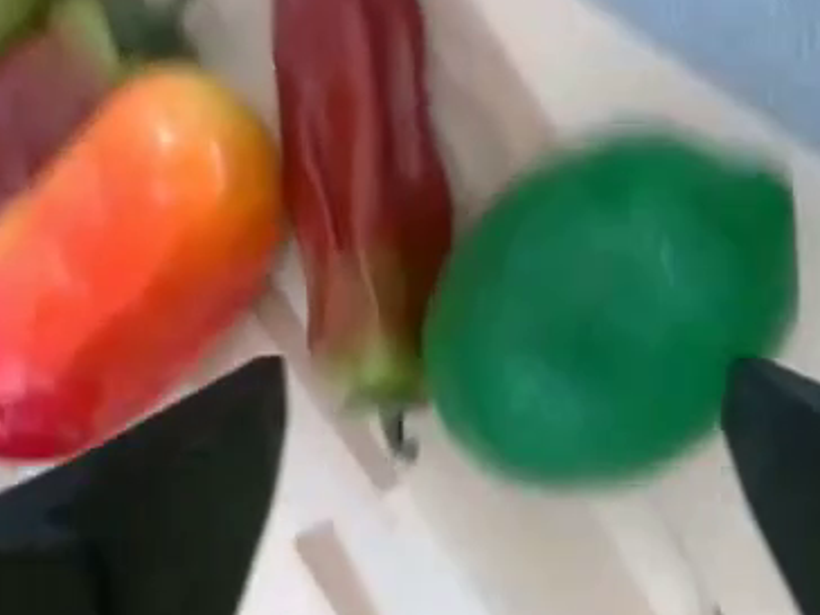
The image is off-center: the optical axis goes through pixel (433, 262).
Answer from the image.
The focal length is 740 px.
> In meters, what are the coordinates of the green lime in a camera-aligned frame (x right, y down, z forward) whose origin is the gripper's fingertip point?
(0.019, -0.011, 0.017)
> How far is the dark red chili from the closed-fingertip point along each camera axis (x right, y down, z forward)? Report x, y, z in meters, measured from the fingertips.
(-0.029, -0.040, 0.061)
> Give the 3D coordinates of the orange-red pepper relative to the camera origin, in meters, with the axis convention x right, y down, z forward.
(-0.076, -0.003, 0.172)
